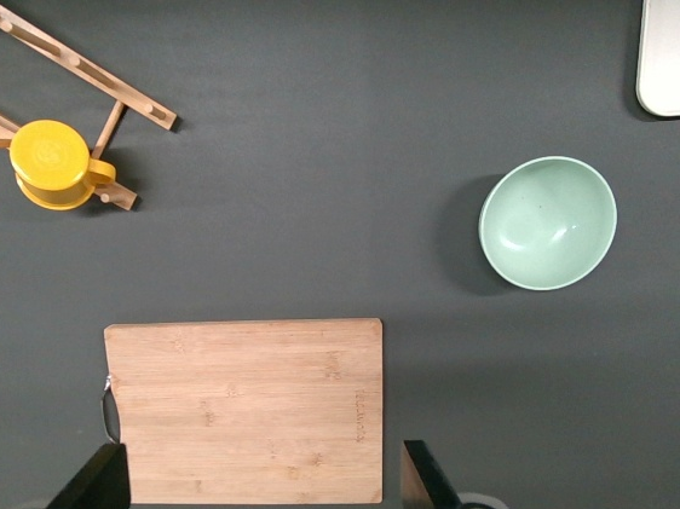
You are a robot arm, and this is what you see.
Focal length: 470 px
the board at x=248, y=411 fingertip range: 16.5 in.
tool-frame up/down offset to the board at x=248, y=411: Down 4.5 in.
